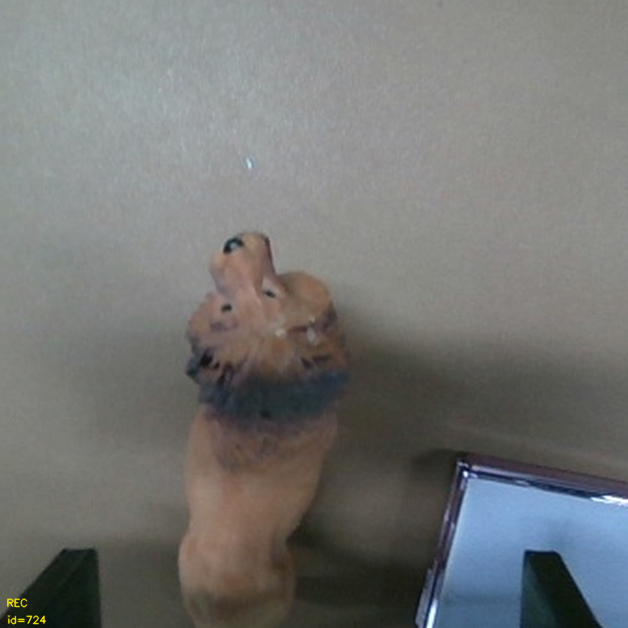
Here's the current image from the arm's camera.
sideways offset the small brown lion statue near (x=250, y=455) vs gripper Around 11 millimeters left.
